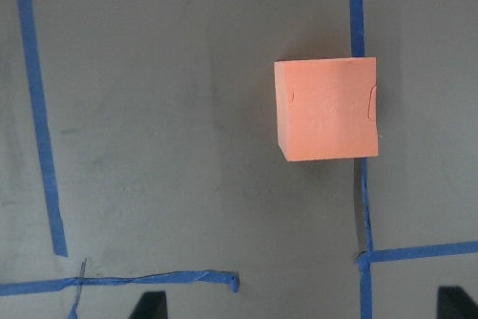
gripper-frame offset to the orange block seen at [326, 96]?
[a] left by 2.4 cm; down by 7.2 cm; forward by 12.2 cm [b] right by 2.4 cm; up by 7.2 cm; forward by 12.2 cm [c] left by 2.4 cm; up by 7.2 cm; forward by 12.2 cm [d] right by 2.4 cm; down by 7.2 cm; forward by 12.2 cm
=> [b] right by 2.4 cm; up by 7.2 cm; forward by 12.2 cm
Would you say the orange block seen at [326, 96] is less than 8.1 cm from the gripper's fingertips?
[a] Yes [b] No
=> [b] No
